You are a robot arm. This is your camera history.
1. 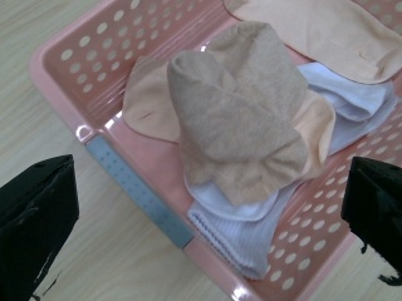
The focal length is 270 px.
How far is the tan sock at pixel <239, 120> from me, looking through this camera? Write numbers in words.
Nineteen centimetres.

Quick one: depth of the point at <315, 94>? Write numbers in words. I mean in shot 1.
Twenty-three centimetres.

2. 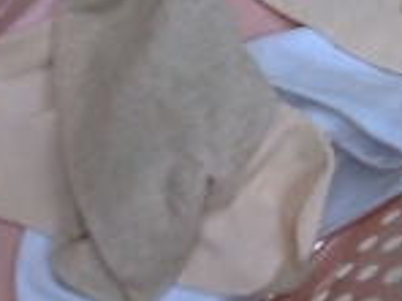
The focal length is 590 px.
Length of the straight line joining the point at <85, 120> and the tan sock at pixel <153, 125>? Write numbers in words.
Three centimetres.

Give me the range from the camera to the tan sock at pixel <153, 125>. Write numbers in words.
Twenty-two centimetres.

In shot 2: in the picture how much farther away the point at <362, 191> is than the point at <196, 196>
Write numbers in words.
Five centimetres.

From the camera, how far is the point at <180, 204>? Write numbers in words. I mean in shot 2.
Twenty-two centimetres.

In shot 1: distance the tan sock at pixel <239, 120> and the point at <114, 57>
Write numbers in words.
Eleven centimetres.

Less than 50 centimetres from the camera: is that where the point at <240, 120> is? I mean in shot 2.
Yes.

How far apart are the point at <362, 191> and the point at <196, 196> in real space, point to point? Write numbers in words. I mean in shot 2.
Eight centimetres.

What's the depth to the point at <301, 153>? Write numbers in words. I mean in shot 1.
Twenty centimetres.

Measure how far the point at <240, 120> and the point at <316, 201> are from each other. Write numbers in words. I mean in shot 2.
Four centimetres.

